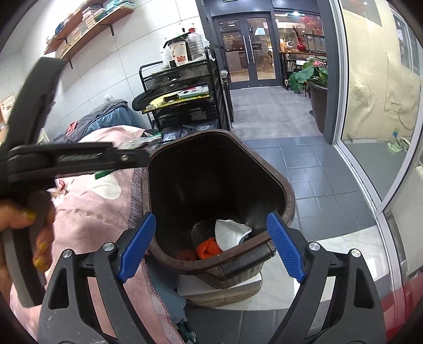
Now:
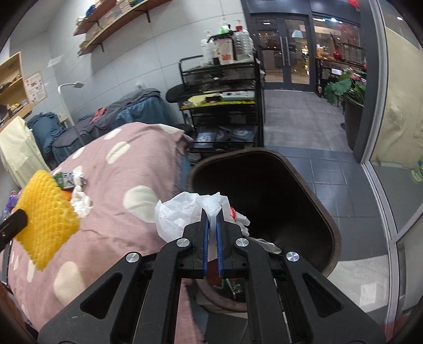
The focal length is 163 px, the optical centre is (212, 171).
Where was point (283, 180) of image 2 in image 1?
[234, 154]
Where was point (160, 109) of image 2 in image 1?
[128, 118]
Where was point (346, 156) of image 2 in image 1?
[317, 139]
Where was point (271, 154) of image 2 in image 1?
[219, 133]
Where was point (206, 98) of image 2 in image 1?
[164, 98]
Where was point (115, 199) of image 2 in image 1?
[80, 184]
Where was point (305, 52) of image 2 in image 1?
[271, 49]
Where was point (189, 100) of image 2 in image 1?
[151, 103]
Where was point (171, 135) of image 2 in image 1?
[133, 134]
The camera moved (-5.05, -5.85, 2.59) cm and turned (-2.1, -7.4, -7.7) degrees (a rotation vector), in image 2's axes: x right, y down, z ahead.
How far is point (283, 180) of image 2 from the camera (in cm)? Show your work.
Match in image 1: (234, 154)
Lens distortion: too large to triangulate
Depth by eye ≈ 32.3 cm
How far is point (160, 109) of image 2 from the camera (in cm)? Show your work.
Match in image 1: (128, 118)
Lens distortion: too large to triangulate
Depth by eye ≈ 114.0 cm
